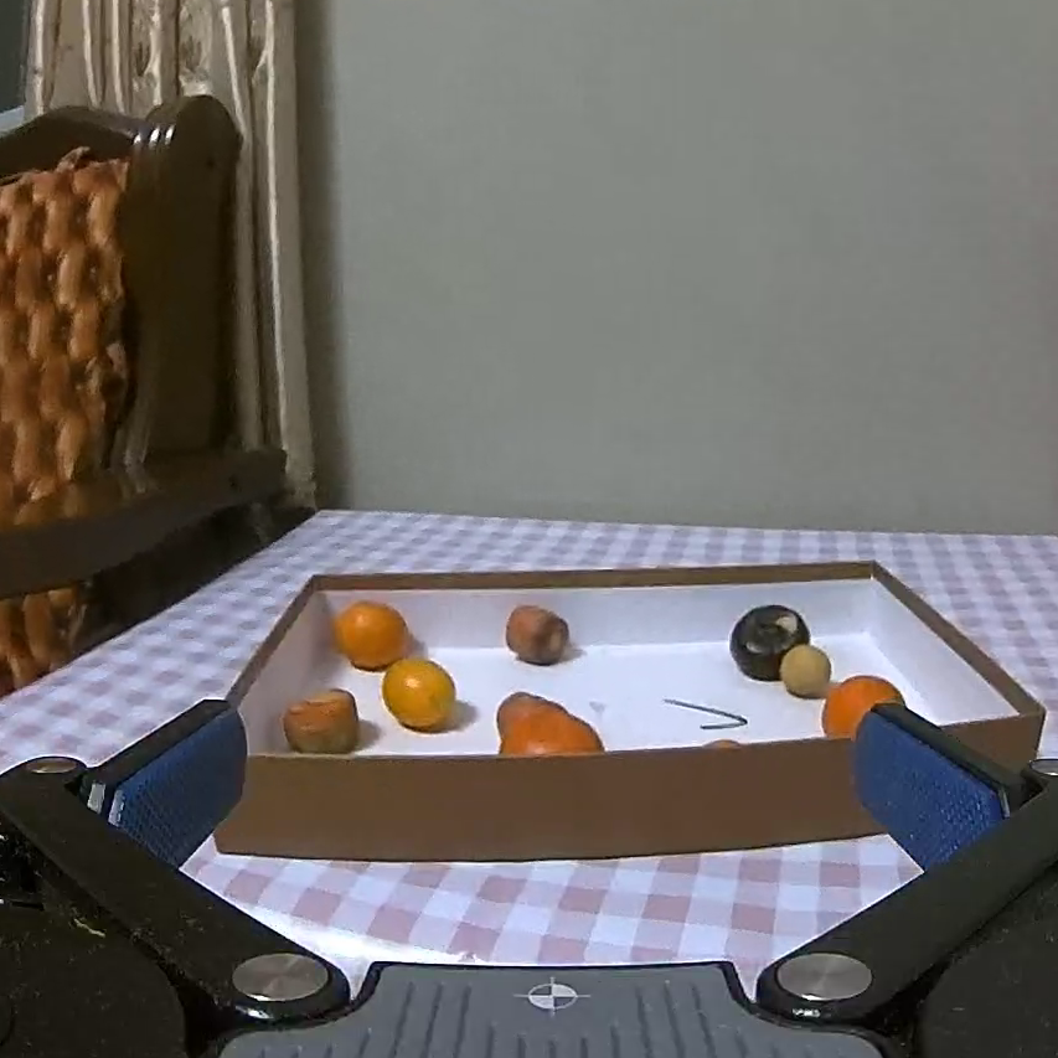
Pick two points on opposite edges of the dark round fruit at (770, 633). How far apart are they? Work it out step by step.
Physical size ≈ 4.1 cm
Opposite edges: (742, 670), (790, 609)
Apparent size = √((790 - 742)² + (670 - 609)²) = 78 px
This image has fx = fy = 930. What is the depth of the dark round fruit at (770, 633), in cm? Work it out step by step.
Depth = focal length × physical size / apparent size = 930 × 4.1 / 78 = 48.9 cm
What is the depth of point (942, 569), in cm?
63.4
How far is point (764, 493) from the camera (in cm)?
79.9
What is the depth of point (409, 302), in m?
0.855
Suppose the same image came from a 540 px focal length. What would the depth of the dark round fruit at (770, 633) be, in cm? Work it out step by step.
Depth = focal length × physical size / apparent size = 540 × 4.1 / 78 = 28.4 cm
